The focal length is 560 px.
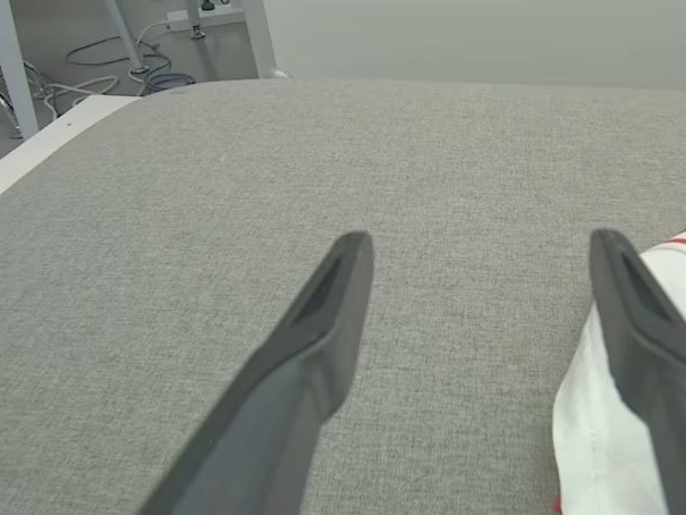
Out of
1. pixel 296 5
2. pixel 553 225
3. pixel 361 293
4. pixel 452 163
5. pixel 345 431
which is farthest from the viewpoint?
pixel 296 5

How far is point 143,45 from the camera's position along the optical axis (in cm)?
161.1

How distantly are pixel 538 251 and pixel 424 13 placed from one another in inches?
19.07

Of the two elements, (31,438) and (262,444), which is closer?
(262,444)

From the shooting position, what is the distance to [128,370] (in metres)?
0.26

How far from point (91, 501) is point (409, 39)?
60.9 centimetres

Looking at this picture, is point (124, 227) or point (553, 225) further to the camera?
point (124, 227)

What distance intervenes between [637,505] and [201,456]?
149mm

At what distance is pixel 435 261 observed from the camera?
27.0 centimetres

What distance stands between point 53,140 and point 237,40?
87.2cm

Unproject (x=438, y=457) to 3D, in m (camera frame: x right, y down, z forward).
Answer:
(0.034, 0.072, 0.202)

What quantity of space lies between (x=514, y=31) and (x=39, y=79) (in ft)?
4.09

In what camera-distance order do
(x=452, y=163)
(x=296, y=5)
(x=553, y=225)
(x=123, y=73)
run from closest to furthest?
(x=553, y=225), (x=452, y=163), (x=296, y=5), (x=123, y=73)

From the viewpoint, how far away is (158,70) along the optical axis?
146.2 centimetres

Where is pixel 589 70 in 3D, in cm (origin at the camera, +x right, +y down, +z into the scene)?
(29.8, -23.0, 62.1)

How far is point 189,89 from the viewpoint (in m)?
0.50

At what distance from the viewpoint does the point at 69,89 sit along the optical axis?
1.39 metres

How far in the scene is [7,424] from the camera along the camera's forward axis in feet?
0.81

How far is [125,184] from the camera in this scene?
375 mm

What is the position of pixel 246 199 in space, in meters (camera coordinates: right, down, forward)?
(-0.054, -0.035, 0.336)

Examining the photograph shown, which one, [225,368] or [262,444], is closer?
[262,444]

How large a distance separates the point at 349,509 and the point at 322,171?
20.2cm

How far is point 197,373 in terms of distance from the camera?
0.813ft
